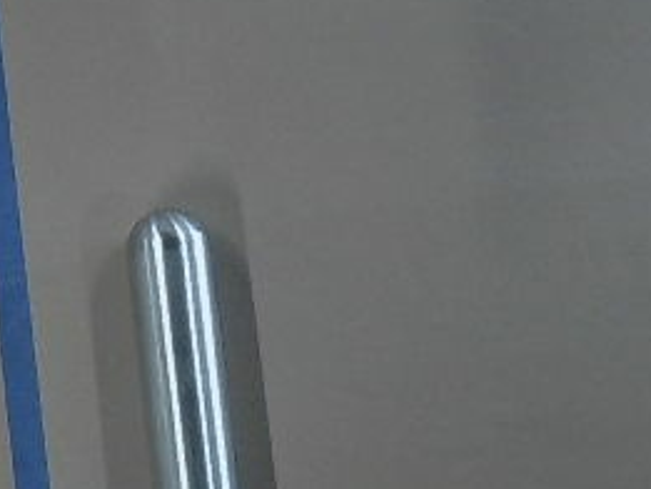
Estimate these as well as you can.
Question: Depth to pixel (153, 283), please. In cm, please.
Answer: 32.6cm

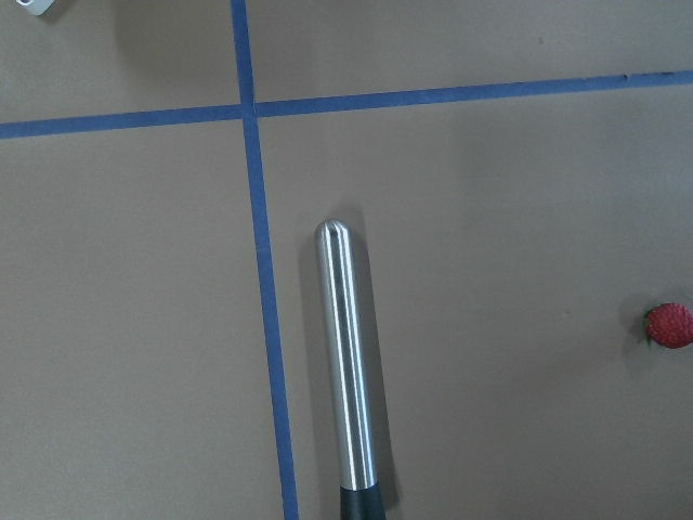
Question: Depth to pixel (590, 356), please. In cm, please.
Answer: 35.4cm

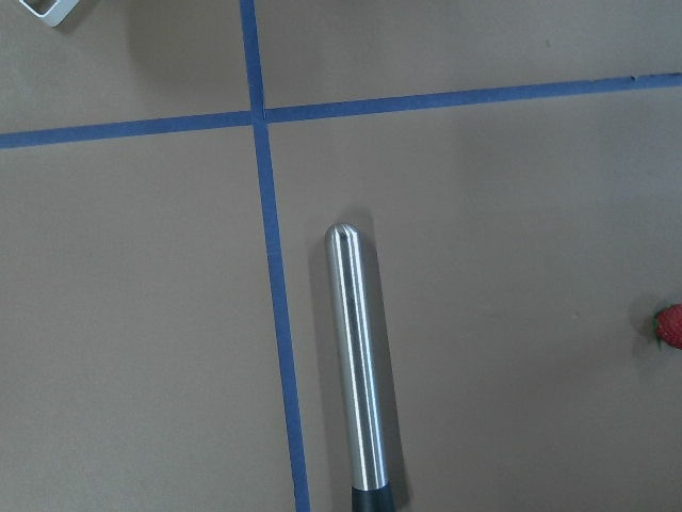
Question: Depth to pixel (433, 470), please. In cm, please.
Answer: 34.4cm

